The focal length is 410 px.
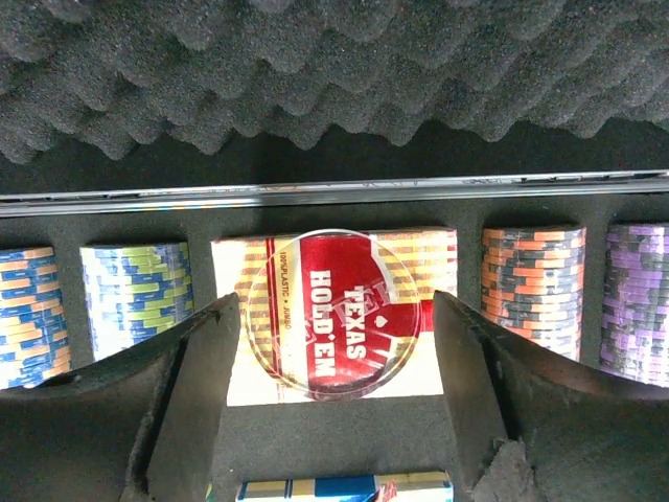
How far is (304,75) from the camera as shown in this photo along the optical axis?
10.6cm

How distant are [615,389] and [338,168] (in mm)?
106

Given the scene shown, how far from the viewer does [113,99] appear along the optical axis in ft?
0.332

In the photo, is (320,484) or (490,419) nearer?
(490,419)

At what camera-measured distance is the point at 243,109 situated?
120 mm

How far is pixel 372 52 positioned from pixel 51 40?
6.5cm

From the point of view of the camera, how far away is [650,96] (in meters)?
0.115

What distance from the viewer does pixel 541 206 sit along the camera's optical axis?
0.523 ft

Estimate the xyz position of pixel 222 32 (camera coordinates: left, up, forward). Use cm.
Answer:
(2.3, 4.3, 8.0)

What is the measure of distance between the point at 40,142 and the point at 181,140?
41 millimetres

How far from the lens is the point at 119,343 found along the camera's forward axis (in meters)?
0.146

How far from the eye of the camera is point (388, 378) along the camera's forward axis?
159 millimetres

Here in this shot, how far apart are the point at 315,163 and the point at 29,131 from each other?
87mm

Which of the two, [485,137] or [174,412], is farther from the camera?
[485,137]

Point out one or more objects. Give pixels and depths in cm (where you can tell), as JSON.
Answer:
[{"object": "blue card deck", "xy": [346, 487]}, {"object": "red card deck", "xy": [439, 263], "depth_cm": 15.3}, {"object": "clear round disc", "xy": [332, 314]}]

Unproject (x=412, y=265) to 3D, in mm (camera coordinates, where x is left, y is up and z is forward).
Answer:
(-27, -5, 153)

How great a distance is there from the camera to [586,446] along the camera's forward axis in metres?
0.059

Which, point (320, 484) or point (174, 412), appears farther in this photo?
point (320, 484)
